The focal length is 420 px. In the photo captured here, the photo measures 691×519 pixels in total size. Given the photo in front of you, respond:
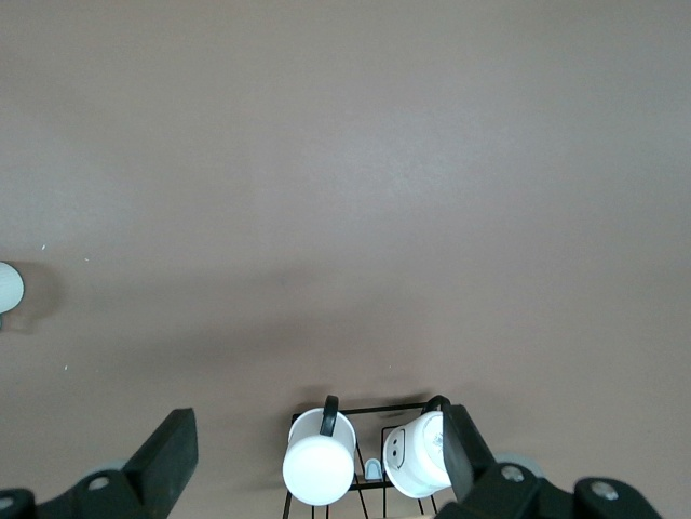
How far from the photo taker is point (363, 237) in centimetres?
61.7

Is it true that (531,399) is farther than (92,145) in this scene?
Yes

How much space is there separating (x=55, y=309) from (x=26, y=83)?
0.325 meters

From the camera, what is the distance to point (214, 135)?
0.594 meters

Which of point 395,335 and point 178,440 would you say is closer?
point 178,440

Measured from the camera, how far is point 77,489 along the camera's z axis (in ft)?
0.336

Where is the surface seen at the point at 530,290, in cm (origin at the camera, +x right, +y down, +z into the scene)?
(27.6, 4.4, 63.1)

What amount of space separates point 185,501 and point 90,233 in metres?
0.446

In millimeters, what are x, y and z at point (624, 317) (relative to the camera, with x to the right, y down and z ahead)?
(426, 87, 638)

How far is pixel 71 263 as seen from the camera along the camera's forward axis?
2.021 feet

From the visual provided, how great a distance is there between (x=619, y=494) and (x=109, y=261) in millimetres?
670

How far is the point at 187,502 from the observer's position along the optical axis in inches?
26.17

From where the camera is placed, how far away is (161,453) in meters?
0.121

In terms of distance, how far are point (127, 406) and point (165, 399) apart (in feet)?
0.198

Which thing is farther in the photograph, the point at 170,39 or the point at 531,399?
the point at 531,399

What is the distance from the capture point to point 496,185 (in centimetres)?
61.0

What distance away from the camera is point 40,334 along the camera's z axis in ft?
2.065
